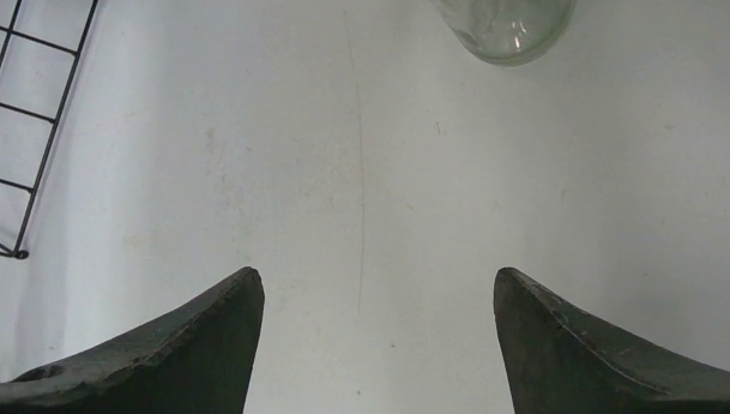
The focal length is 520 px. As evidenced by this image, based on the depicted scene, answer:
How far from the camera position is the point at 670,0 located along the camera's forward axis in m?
0.323

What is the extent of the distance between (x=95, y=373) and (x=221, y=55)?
1.610 ft

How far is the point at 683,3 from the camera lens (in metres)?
0.319

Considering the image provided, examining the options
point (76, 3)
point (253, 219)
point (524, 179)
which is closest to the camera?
point (524, 179)

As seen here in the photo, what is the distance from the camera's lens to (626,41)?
333 millimetres

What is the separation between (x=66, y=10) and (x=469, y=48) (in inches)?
23.02

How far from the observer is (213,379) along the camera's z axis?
0.353ft

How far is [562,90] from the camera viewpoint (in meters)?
0.348

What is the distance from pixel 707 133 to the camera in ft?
0.984

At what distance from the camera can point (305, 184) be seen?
44.1cm

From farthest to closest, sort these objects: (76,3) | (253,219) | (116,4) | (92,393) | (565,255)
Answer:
(76,3) > (116,4) > (253,219) > (565,255) > (92,393)

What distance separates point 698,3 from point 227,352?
350 millimetres

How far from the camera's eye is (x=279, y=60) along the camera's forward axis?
481mm

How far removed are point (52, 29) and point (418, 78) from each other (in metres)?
0.560

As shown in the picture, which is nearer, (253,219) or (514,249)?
(514,249)

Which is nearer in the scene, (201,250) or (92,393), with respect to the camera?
(92,393)

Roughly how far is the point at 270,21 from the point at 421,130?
205 mm

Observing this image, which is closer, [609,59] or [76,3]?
[609,59]

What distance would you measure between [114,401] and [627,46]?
357mm

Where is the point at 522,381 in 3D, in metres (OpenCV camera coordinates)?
(0.037, 0.041, 0.119)

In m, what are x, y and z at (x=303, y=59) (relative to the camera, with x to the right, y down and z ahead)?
(-0.055, -0.132, 0.467)

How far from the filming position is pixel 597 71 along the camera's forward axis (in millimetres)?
338

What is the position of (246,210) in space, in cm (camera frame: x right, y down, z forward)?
(-10.7, 0.3, 46.9)
